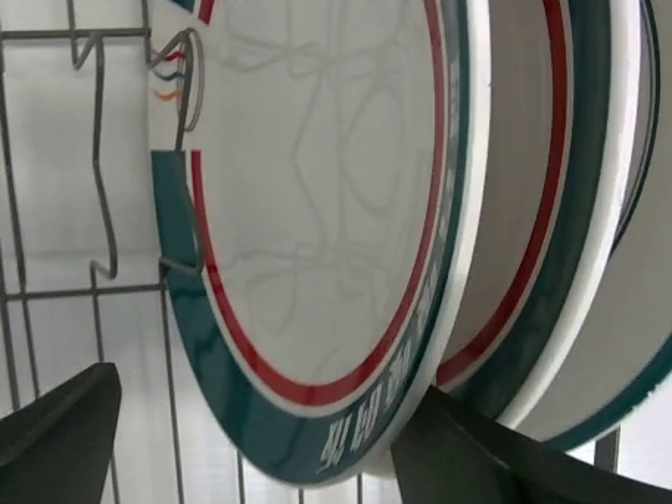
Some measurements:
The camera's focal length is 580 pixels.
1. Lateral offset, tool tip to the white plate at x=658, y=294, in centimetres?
Looks like 8.4 cm to the right.
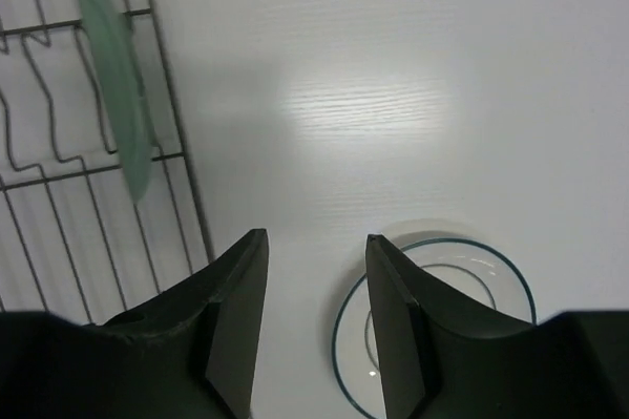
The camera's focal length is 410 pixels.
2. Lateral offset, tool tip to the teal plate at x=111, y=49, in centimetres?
Looks like 15.4 cm to the left.
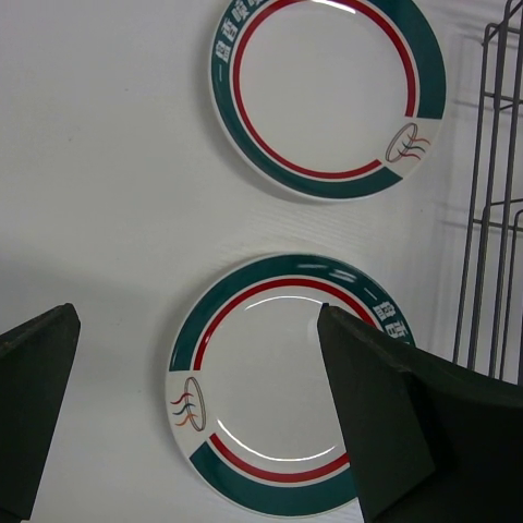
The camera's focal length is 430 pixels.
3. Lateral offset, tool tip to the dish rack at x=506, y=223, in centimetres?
Looks like 21.8 cm to the right.
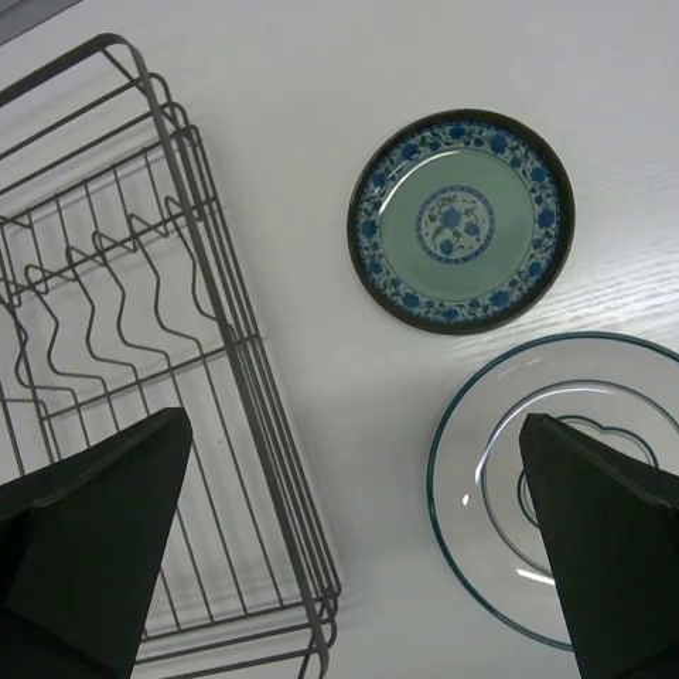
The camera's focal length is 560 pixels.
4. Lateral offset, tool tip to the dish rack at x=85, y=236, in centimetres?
Looks like 22.5 cm to the left.
